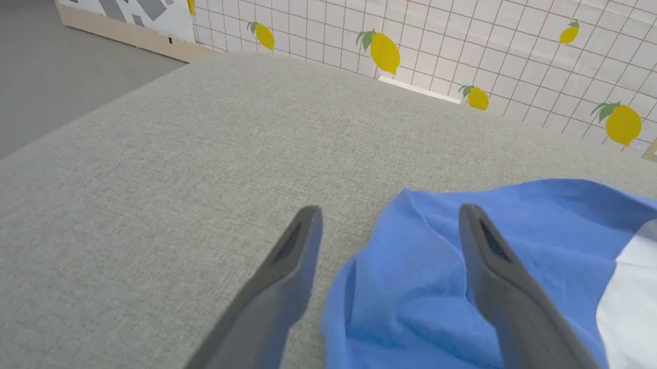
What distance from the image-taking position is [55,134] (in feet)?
0.965

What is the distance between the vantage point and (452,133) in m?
0.306

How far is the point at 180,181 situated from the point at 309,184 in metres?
0.083

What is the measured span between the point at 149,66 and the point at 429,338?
121.8 cm

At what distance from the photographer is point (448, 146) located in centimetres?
28.7

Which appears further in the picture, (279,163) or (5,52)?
(5,52)

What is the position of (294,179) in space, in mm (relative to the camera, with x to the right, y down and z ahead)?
(-22, -4, 243)

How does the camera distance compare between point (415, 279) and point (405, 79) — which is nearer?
point (415, 279)

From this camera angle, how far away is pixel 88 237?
0.205 m

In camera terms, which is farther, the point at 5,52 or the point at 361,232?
the point at 5,52

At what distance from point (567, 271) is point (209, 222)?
0.207m

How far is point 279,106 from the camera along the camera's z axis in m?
0.319

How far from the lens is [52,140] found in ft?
0.934

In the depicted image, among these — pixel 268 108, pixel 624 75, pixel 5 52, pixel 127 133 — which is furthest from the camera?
pixel 5 52

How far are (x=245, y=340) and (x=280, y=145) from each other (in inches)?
8.48

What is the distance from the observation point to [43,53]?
3.785 ft

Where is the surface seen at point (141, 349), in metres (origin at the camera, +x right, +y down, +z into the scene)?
(-0.080, 0.071, 0.158)

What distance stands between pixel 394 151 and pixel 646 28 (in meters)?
0.708

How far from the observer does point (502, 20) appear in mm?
698

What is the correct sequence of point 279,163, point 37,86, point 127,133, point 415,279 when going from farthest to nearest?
point 37,86, point 127,133, point 279,163, point 415,279

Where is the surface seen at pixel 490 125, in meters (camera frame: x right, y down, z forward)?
(0.163, -0.061, 0.335)

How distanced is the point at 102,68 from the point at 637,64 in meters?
1.379

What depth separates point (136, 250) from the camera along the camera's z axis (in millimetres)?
199
